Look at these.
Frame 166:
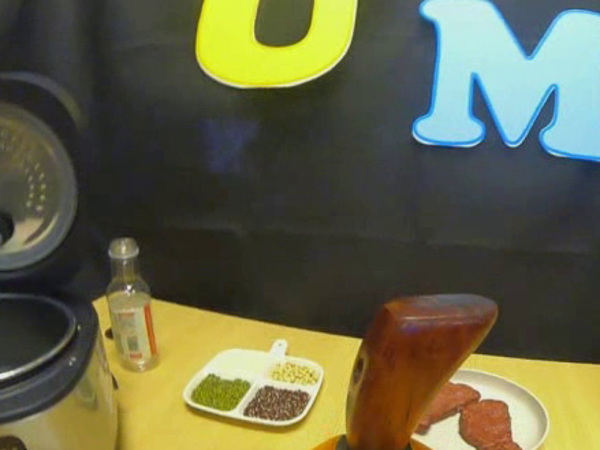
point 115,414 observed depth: 353 mm
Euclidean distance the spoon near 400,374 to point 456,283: 647 mm
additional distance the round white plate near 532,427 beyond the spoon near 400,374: 298 mm
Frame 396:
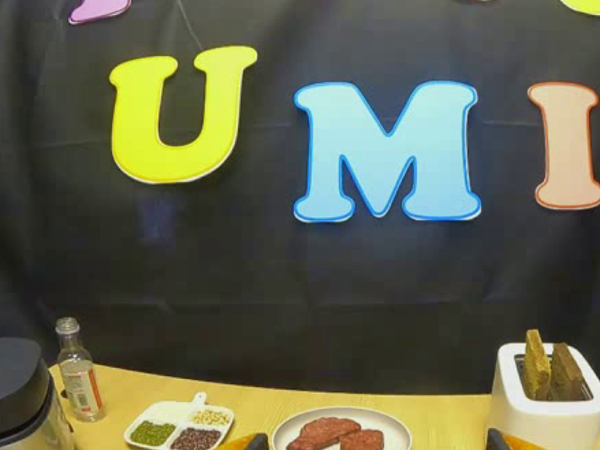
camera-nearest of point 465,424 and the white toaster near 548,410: the white toaster near 548,410
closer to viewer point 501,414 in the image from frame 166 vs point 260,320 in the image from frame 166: point 501,414 in the image from frame 166
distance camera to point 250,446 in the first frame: 400 mm
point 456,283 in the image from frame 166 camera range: 691 mm
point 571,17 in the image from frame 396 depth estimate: 794 mm
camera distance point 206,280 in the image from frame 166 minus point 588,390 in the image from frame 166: 327 mm
